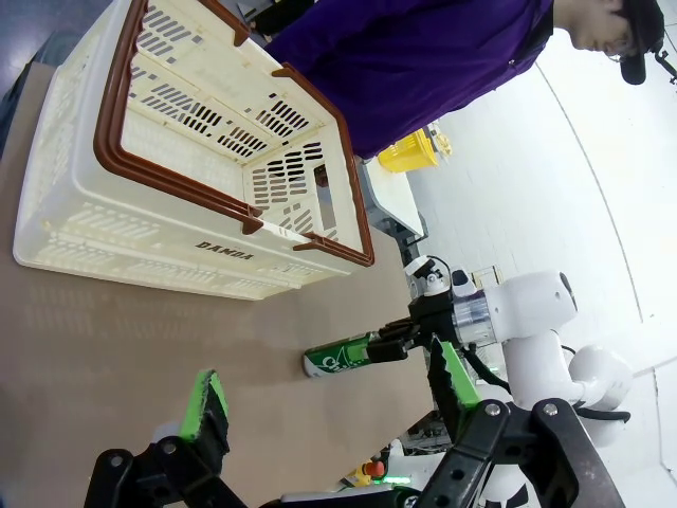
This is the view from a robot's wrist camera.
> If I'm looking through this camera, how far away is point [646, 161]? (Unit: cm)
roughly 338.8 cm
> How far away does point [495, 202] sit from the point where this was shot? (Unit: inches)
roughly 174.1 in
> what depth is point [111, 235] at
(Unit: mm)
roughly 276 mm
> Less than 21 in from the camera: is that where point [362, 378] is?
no
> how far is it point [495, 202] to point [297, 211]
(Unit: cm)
roughly 437.1 cm
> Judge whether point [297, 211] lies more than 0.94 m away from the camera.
no
